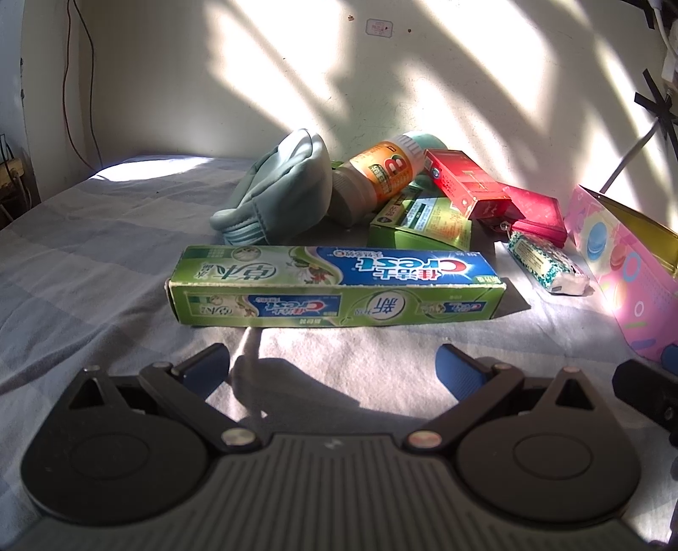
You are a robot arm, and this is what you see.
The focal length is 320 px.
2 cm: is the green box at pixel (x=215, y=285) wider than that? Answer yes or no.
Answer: Yes
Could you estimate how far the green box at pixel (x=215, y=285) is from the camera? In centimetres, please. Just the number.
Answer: 15.8
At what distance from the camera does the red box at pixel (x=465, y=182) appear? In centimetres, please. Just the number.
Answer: 26.8
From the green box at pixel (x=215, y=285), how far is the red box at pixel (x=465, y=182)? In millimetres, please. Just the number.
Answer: 233
